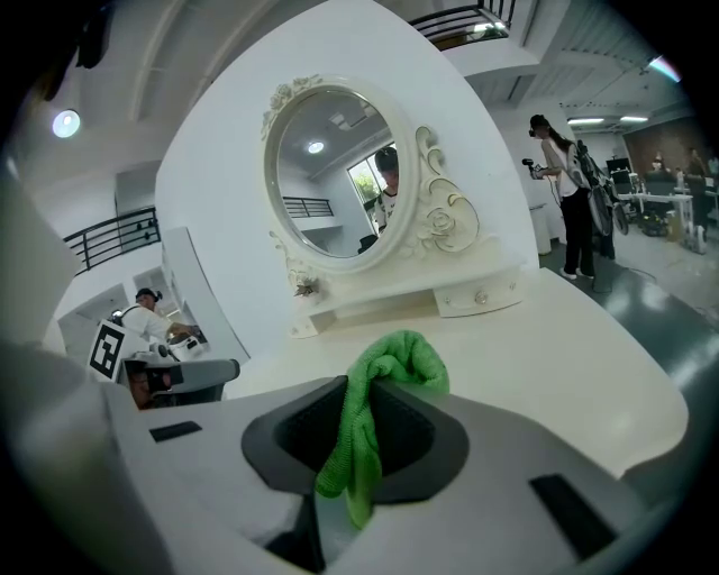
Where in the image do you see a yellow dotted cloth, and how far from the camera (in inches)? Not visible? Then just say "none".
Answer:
none
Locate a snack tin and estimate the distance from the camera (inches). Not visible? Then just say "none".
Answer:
none
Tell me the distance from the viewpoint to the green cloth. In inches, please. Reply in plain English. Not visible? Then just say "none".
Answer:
The green cloth sits about 4.1 inches away.
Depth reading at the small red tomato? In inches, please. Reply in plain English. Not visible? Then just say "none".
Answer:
none
